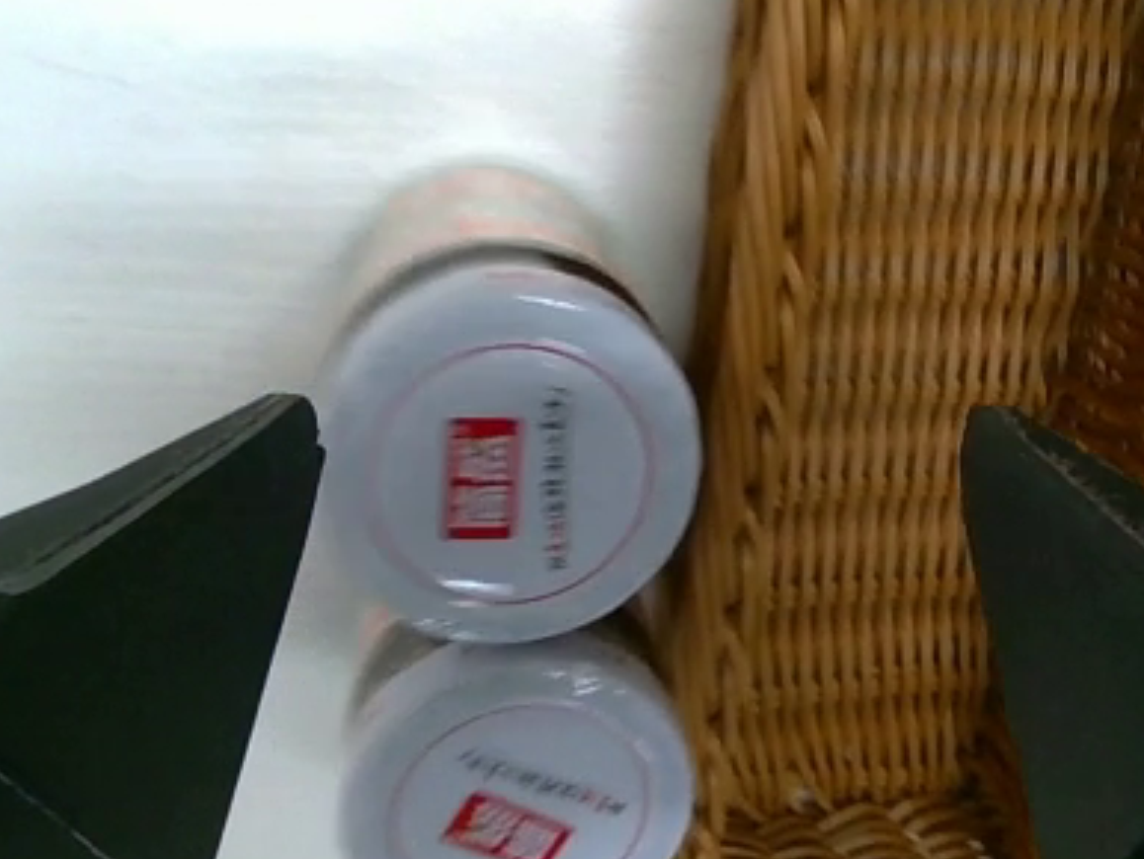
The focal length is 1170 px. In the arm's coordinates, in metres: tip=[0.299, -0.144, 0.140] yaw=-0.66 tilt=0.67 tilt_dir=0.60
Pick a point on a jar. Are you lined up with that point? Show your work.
Jar: at (514, 783)
Spot straight below the gripper: (595, 362)
Gap right in the image ≈ -0.015 m
Gap up in the image ≈ -0.076 m
Image right, in the arm's axes = (cos(yaw), sin(yaw)) = (cos(-0.66), sin(-0.66)) = (0.790, -0.613)
Image up, in the arm's axes = (-sin(yaw), cos(yaw)) = (0.613, 0.790)
Move = gap right * image right + gap up * image up = -0.015 * (0.790, -0.613) + (-0.076) * (0.613, 0.790) = (-0.058, -0.051) m
Goal = tip + move = (0.299, -0.144) + (-0.058, -0.051) = (0.241, -0.195) m
Length of the move = sqrt((-0.058)^2 + (-0.051)^2) = 0.077 m
Lined up (within 0.02 m)? 0.077 >= 0.02, so no
